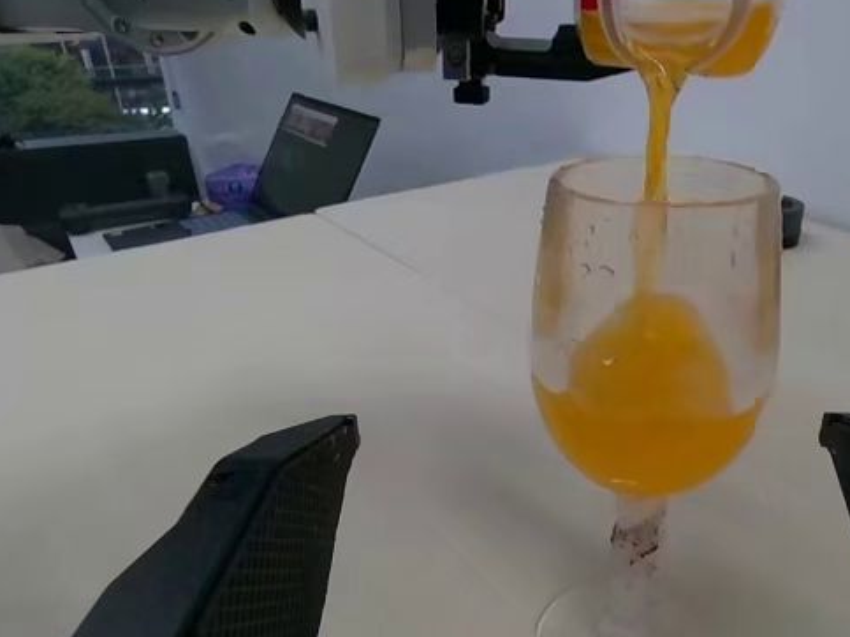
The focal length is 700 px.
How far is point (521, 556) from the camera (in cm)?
29.1
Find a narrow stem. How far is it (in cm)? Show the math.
Location: (637, 535)
Edges: (611, 572), (653, 578)
Span in pixels = sqrt((653 - 611)^2 + (578 - 572)^2) = 42 px
Actual span ≈ 1.4 cm
Depth = focal length * actual span / span in pixels = 700 * 1.4 / 42 = 23.3 cm
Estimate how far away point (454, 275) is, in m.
0.575
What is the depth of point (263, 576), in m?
0.069
